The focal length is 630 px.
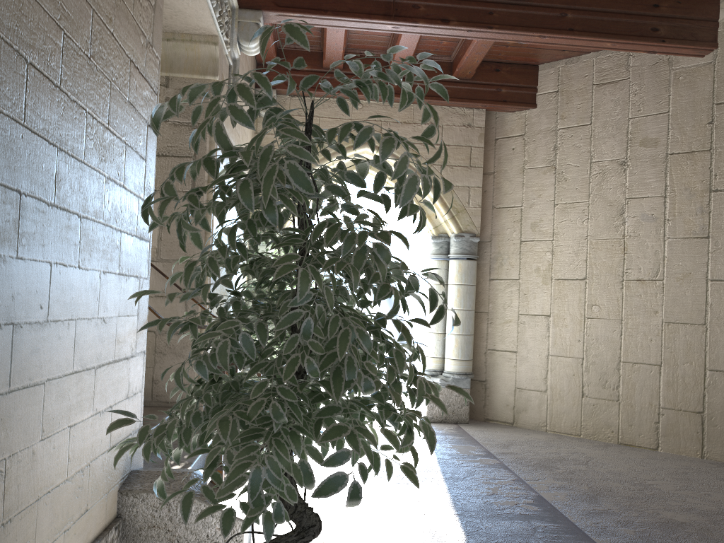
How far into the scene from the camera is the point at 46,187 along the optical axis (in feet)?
4.64

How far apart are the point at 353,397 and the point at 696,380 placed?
4.23 metres

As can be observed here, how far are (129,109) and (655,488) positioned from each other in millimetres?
3601

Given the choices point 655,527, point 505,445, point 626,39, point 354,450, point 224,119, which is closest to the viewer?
point 354,450

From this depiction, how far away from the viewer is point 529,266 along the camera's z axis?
18.8ft

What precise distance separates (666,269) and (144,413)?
403 cm

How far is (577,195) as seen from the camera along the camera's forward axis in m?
5.48

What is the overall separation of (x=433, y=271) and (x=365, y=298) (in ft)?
14.2

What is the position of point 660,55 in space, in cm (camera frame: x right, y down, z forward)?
(242, -199, 508)

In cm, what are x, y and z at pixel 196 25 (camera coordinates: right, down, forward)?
(-91, -151, 344)

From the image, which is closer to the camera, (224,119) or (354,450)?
(354,450)

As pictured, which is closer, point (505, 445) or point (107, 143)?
point (107, 143)

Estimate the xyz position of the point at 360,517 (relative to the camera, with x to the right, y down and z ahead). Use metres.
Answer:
(-0.01, 1.06, 3.07)

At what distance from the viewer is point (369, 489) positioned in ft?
11.6

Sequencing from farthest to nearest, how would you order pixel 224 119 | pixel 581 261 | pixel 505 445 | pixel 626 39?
pixel 581 261
pixel 505 445
pixel 626 39
pixel 224 119

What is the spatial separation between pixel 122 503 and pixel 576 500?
8.23ft

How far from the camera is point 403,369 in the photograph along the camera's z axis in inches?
53.8

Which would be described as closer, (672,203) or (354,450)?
(354,450)

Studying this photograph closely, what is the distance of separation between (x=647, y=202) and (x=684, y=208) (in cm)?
28

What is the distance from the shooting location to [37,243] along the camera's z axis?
1.38 metres

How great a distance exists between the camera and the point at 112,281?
75.1 inches

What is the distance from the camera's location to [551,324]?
5.58 m

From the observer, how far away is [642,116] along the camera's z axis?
203 inches
